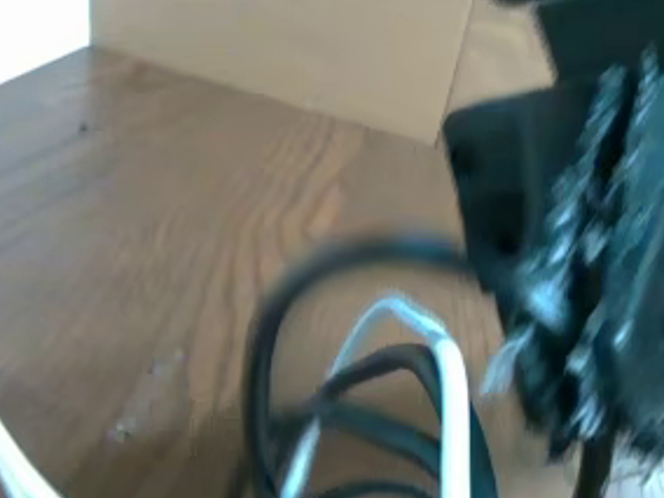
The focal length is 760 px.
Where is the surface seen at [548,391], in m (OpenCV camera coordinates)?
(0.027, 0.018, 0.091)

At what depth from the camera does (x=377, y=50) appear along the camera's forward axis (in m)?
0.858

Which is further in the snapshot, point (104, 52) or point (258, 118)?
point (104, 52)

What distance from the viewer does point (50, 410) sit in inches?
18.13

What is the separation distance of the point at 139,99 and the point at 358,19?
24.3cm

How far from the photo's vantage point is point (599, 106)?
13.1 cm

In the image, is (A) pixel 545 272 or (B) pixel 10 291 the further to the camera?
(B) pixel 10 291

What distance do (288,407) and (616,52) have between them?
1.217ft

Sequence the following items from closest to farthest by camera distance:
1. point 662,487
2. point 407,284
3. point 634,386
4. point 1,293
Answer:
1. point 634,386
2. point 662,487
3. point 1,293
4. point 407,284

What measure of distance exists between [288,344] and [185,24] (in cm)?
49.9

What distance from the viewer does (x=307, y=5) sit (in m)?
0.855

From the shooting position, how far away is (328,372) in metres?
0.521

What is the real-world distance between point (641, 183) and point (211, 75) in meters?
0.858

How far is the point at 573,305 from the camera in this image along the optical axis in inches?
3.76

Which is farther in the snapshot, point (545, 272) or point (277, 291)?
point (277, 291)

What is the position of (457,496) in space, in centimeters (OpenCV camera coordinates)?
(1.4, 2.7, 8.1)

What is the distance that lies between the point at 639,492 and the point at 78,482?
1.089 feet

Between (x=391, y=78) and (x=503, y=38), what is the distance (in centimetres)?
13.3

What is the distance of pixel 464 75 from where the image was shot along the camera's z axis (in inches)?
33.27

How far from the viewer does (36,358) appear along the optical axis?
495 mm

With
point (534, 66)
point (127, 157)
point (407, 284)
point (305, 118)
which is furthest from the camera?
point (305, 118)

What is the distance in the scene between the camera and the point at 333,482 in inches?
17.31

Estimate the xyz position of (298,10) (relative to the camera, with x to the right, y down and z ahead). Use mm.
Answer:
(-32, -257, 861)
